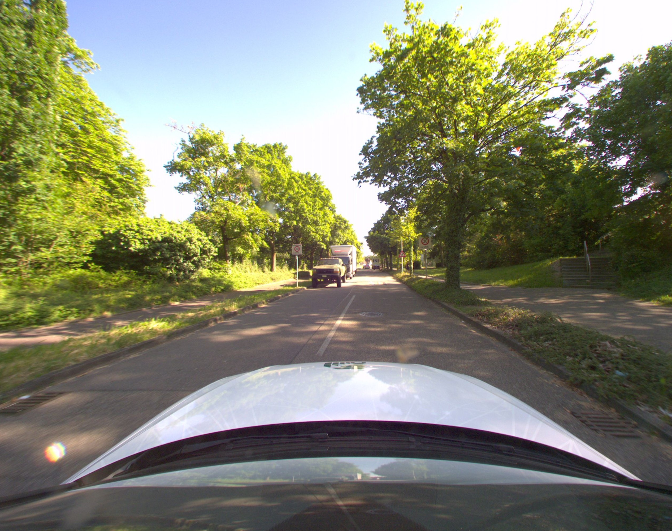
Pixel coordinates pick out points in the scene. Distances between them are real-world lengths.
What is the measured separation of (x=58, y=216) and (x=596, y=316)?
17.3 meters

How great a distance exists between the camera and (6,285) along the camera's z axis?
30.8ft

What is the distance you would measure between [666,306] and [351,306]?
9.45 m

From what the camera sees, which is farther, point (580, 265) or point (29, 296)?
point (580, 265)

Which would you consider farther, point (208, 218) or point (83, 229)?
point (208, 218)

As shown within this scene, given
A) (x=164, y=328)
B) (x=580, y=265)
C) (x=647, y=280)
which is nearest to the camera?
(x=164, y=328)

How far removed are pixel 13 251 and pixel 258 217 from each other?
9.68 m

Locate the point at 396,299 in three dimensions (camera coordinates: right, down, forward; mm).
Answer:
(2674, 1475, 11285)

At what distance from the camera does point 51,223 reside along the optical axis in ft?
31.0

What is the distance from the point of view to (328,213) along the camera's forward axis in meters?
23.5

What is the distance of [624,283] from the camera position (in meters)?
10.9

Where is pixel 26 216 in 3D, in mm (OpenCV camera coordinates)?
(-10212, -1591, 8743)

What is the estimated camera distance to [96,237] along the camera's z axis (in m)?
11.8

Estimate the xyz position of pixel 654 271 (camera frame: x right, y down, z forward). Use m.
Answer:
(13.33, 0.26, 10.46)

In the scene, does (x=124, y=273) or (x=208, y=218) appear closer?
(x=124, y=273)

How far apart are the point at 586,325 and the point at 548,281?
31.7 ft

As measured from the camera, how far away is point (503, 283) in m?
14.7

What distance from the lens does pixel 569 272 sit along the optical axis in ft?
44.8

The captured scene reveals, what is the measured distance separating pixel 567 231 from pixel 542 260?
2331mm

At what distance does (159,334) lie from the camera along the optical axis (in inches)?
232

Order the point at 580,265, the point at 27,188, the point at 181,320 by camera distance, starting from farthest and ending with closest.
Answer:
the point at 580,265 > the point at 27,188 > the point at 181,320

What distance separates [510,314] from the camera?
6519 millimetres

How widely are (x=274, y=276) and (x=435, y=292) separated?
15.5m
